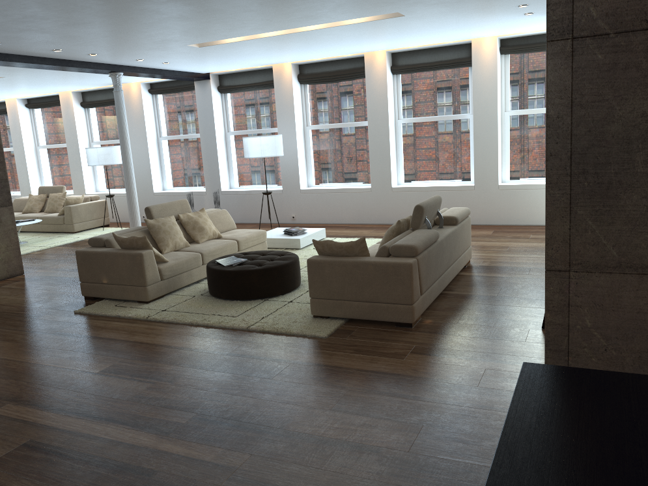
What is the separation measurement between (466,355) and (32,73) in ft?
28.8

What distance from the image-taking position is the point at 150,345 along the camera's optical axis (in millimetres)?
5013

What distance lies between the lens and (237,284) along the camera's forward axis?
6.08 meters

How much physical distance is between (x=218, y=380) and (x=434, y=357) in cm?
161

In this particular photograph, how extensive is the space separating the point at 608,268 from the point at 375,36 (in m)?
6.39

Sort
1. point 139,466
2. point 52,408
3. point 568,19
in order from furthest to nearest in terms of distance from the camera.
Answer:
point 52,408 > point 139,466 > point 568,19

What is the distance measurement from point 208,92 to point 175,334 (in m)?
7.42

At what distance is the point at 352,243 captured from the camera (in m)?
5.18

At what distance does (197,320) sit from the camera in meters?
5.55

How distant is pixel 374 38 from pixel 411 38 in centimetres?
61

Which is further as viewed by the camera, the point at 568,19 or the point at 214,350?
the point at 214,350

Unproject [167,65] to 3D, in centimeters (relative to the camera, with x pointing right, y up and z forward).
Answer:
(-264, 300, 974)

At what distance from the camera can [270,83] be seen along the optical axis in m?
11.1

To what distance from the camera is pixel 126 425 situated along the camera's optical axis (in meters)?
3.62

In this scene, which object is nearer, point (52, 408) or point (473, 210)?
point (52, 408)

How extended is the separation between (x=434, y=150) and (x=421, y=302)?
5578mm

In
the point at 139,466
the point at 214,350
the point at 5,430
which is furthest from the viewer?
the point at 214,350

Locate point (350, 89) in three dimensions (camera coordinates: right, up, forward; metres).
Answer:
(0.48, 2.83, 10.65)

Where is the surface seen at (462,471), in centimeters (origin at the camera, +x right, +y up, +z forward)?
(69, -115, 289)

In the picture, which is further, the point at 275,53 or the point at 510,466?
the point at 275,53

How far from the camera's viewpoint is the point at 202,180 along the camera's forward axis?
12.4 m

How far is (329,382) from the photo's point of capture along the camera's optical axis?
4.03 m

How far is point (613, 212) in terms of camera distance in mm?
2494
